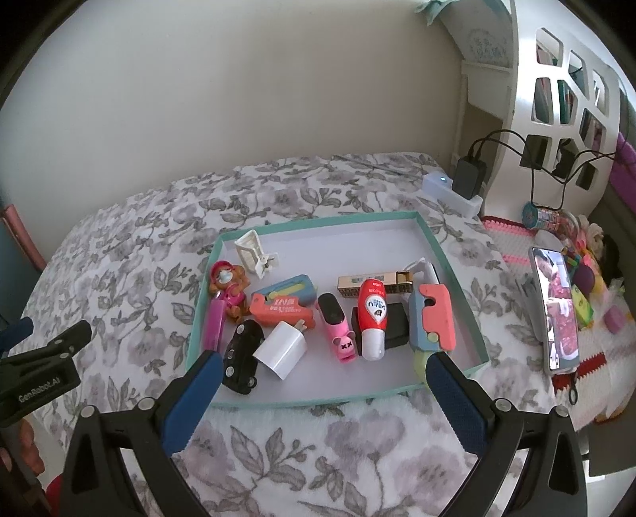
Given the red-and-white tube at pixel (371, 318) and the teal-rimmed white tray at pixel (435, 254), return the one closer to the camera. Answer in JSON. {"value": "red-and-white tube"}
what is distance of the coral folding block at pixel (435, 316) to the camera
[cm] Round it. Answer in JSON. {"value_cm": 20}
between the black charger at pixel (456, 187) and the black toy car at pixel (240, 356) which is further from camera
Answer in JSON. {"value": "black charger"}
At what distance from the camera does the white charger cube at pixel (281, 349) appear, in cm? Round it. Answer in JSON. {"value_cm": 20}
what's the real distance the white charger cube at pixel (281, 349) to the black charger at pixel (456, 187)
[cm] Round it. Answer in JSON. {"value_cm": 37}
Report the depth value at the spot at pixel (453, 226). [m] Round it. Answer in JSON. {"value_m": 0.34}
